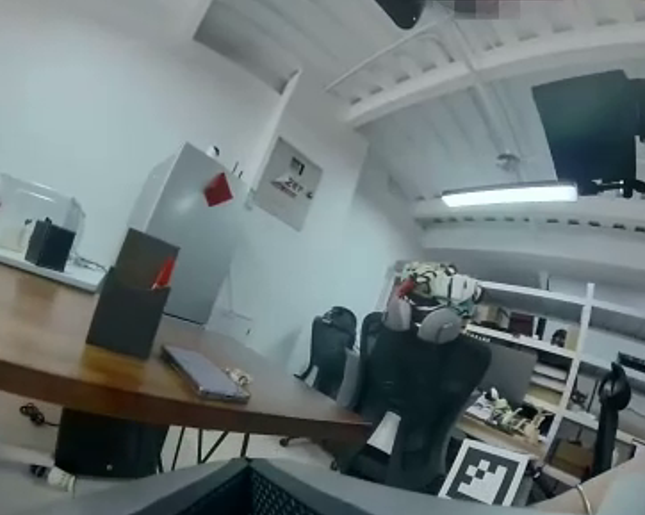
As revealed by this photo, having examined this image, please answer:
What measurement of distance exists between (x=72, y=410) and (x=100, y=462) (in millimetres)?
256

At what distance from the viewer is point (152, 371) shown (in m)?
0.237

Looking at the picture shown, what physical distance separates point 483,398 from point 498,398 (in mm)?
104

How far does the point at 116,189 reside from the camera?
1.433 m

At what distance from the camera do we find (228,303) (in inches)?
70.90

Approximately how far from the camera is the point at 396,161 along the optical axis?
315.7cm

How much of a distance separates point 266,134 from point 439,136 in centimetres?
161.1

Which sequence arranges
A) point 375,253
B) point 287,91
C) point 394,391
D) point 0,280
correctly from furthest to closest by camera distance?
1. point 375,253
2. point 287,91
3. point 394,391
4. point 0,280

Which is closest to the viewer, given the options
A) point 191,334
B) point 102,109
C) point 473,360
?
point 191,334

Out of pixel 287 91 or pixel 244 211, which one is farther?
pixel 287 91

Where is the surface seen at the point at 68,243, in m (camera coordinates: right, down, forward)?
(-0.661, -0.083, 0.533)

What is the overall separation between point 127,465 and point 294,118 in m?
2.538

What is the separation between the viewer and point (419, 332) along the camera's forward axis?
0.903 metres

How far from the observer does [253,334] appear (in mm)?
1930

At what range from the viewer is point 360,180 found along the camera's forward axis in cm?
296.1

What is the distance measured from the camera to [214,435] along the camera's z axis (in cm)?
136.8

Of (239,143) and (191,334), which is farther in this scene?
(239,143)

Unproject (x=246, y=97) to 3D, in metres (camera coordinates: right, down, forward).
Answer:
(-0.538, -1.328, 2.088)

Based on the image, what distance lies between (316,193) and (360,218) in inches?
30.45

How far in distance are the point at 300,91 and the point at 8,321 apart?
101.16 inches

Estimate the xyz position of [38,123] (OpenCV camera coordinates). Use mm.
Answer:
(-1634, -996, 1089)

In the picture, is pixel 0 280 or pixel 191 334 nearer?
pixel 0 280

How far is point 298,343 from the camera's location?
2.231 m
